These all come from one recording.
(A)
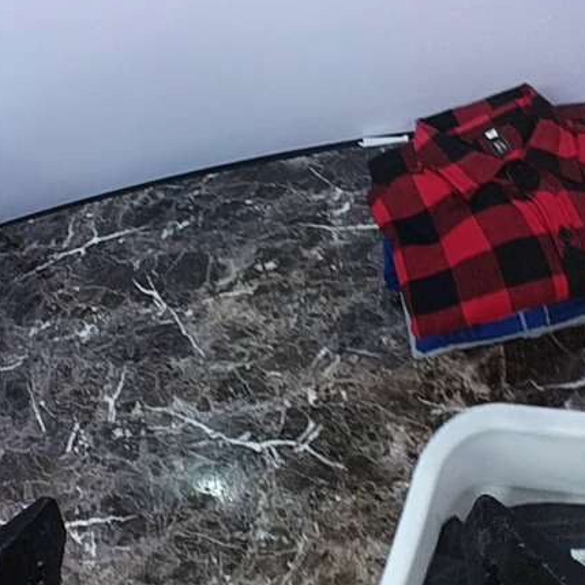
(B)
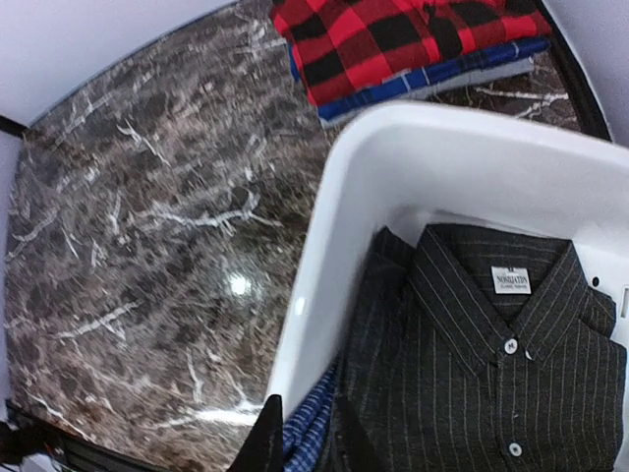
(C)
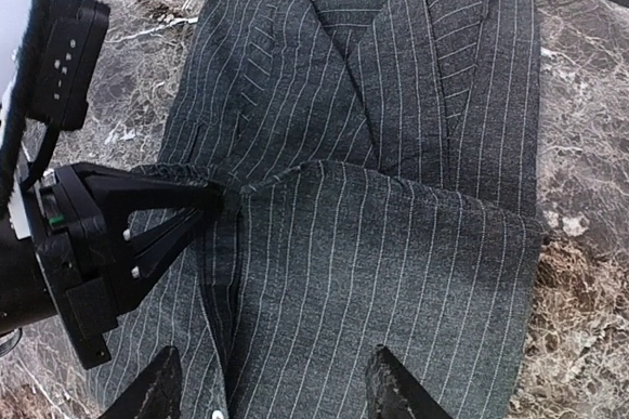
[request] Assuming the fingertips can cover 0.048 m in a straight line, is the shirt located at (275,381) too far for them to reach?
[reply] yes
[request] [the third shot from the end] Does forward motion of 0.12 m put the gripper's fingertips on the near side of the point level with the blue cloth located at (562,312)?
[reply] yes
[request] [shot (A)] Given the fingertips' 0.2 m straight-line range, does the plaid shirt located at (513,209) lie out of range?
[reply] yes
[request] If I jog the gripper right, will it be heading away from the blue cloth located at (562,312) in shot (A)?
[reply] no
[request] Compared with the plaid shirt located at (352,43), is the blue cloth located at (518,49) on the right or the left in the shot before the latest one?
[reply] right
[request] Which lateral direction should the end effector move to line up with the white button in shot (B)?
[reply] right
